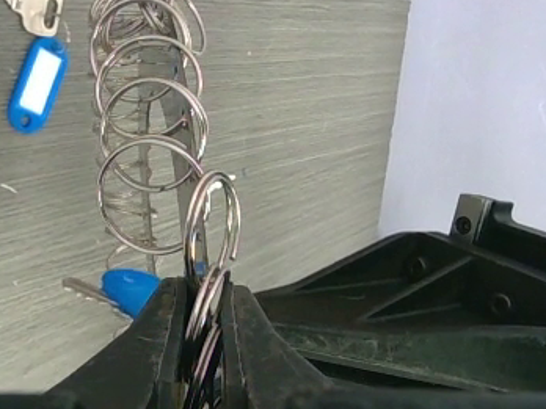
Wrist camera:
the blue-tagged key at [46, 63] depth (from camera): 29.9 cm
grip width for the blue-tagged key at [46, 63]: 2.0 cm
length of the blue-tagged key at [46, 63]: 4.9 cm
